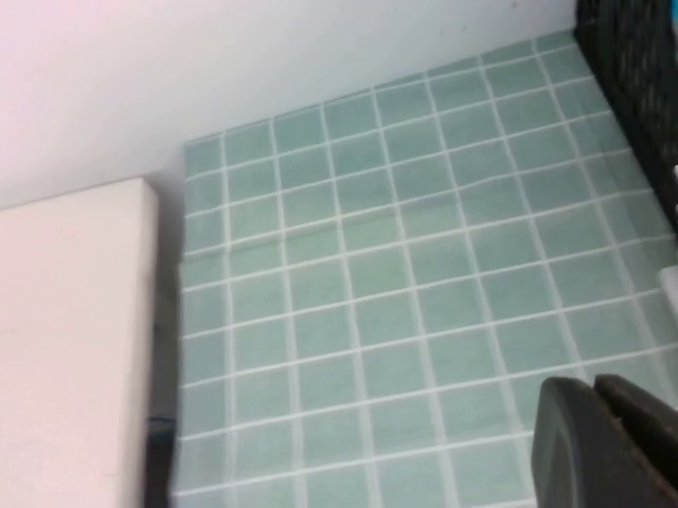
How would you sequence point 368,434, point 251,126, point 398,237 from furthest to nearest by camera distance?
point 251,126 → point 398,237 → point 368,434

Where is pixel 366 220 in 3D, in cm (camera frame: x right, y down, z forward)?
(2.1, -3.5, 56.1)

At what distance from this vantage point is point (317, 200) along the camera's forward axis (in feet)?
1.923

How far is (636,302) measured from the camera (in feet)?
1.537

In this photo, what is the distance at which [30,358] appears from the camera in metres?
0.565

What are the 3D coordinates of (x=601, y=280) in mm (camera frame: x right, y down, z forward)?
(193, 15, 483)

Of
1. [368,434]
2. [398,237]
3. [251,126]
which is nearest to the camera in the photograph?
[368,434]

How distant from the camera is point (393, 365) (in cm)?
48.3

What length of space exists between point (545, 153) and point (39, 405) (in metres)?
0.474

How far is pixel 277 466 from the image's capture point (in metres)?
0.461

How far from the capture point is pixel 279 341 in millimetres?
516

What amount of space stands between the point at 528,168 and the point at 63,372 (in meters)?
0.430

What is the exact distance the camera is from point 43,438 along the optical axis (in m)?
0.520

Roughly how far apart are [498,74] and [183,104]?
0.303m

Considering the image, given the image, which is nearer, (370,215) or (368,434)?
(368,434)

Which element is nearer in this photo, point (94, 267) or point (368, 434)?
point (368, 434)

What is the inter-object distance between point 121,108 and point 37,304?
7.89 inches

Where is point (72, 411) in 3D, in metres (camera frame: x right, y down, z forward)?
(-0.218, 0.122, 0.527)

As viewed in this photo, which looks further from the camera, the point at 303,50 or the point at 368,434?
the point at 303,50

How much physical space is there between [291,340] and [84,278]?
22.0cm

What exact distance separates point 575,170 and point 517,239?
0.082m

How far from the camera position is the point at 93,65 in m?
0.582

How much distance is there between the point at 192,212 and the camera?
0.613 meters
